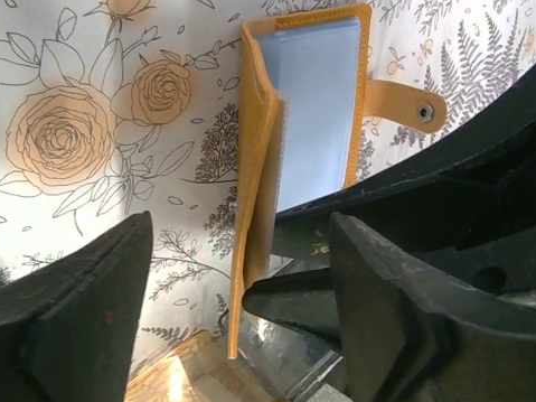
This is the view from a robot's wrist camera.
Input: Along the tool's pointing axis, how far past the tip is the wallet at <308, 99>? Roughly is fine. Tell me briefly.
Output: Around 95 millimeters forward.
Input: What direction, left or right, puts the gripper in line with the wallet at <308, 99>? Tell me briefly.
Output: Right, as far as I can tell.
